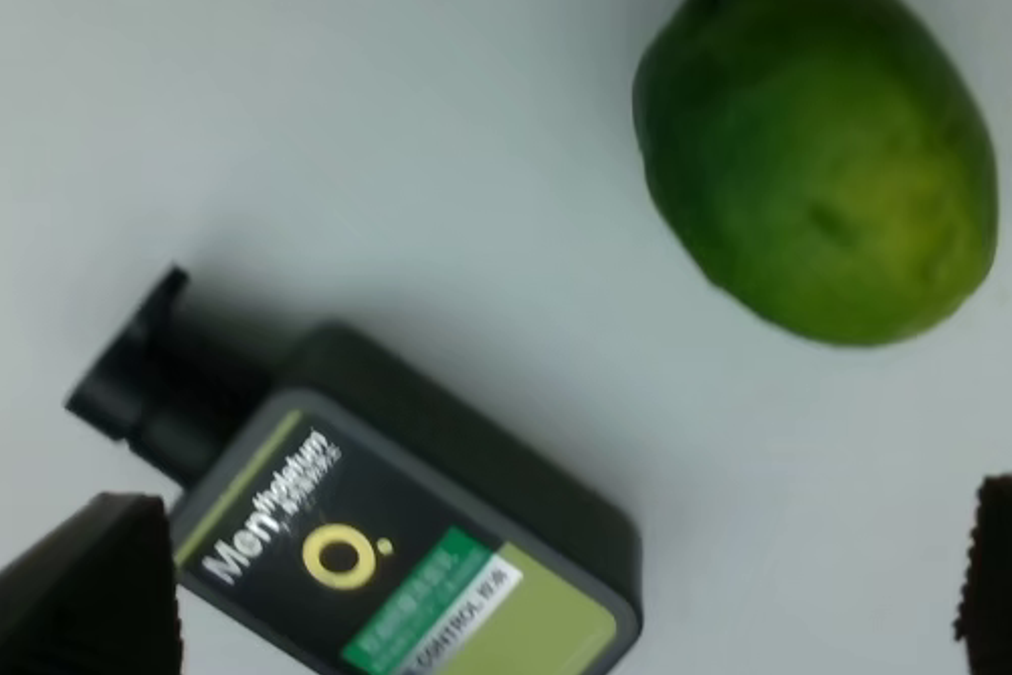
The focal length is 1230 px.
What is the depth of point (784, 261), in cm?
23.2
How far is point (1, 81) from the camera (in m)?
0.296
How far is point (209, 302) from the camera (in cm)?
30.7
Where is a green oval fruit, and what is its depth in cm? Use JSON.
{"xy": [815, 138], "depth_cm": 22.2}
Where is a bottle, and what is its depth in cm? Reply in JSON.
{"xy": [360, 518], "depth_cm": 27.9}
